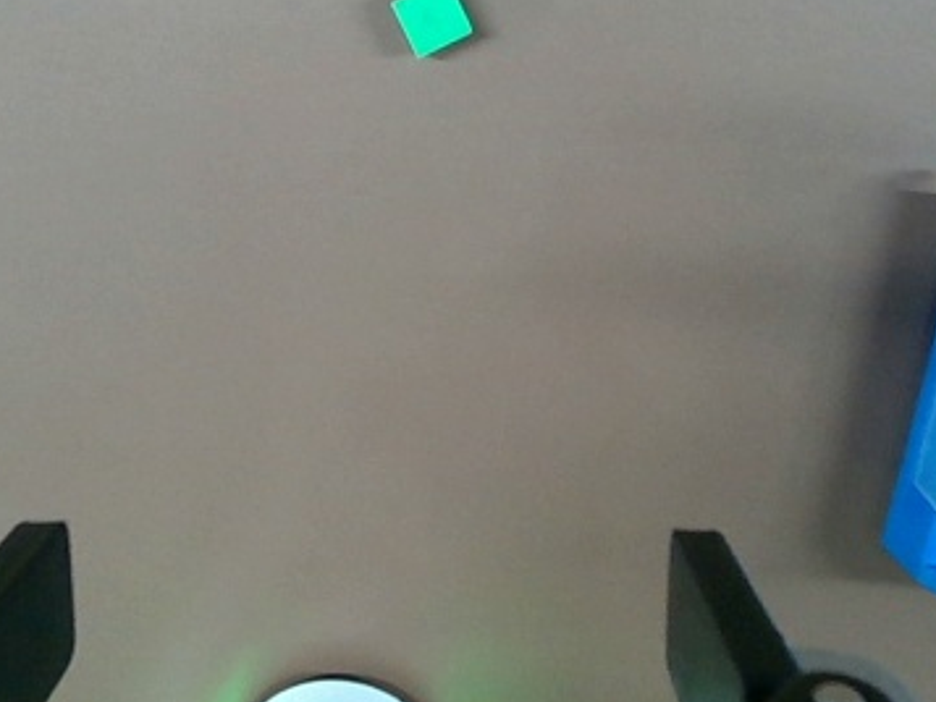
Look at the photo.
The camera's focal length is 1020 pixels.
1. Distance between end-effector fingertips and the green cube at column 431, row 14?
43.3 cm
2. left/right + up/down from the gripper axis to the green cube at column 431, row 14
0.7 cm to the right, 13.5 cm up
